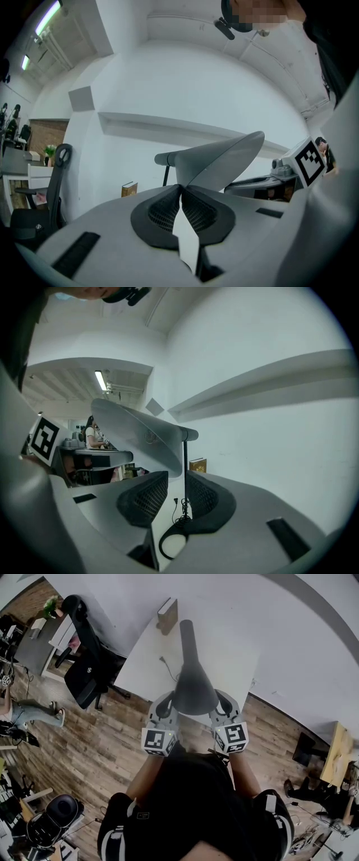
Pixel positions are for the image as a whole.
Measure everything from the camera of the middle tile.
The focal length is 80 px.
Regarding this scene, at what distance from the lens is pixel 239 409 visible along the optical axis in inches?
18.28

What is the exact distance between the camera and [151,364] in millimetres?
977

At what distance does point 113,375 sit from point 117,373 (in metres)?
0.154

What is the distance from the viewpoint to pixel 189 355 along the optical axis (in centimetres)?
61.9

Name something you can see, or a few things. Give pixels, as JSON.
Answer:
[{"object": "thin lamp pole", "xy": [185, 470]}]

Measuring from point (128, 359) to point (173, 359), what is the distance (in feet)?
1.929

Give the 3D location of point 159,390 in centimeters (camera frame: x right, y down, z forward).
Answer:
(-23.1, -45.8, 94.6)

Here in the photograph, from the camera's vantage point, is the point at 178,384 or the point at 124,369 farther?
the point at 124,369

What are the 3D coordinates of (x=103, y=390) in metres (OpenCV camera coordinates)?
(-2.881, -1.490, 2.428)

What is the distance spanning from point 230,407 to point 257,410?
17.7 centimetres

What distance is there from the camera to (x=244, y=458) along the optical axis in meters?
0.432

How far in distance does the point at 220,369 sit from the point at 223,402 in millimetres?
236

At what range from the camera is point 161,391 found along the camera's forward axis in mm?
955

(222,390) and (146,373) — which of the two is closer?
(222,390)

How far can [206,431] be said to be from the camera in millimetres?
696

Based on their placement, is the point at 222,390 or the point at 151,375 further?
the point at 151,375

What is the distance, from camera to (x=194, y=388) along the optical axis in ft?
1.932

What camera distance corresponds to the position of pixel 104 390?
249.0 cm
